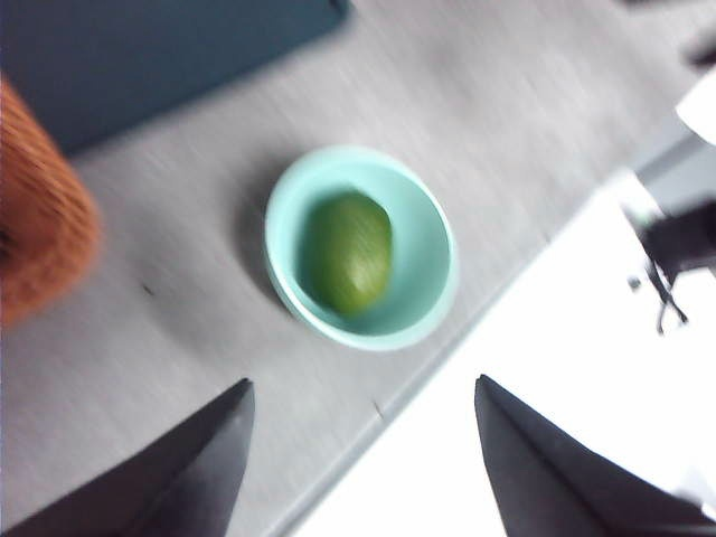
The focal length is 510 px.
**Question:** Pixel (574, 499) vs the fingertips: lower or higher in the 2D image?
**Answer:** lower

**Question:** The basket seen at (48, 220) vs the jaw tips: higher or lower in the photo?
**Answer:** higher

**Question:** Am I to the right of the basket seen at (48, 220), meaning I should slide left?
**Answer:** yes

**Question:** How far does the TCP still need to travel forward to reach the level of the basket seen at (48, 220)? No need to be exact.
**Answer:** roughly 12 cm

